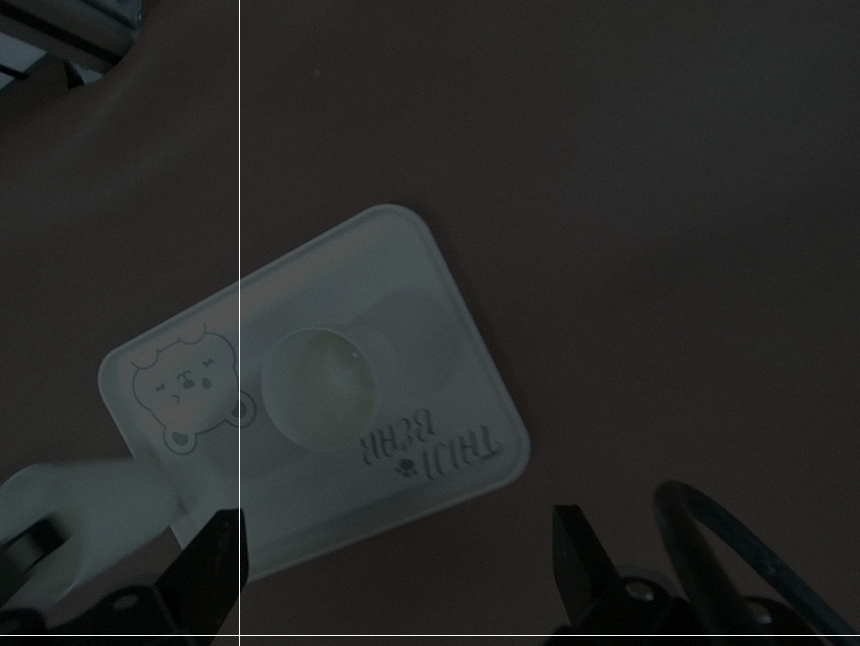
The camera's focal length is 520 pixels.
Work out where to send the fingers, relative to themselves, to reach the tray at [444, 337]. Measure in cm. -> 2.1 centimeters right; 2.6 centimeters up; 22.0 centimeters forward
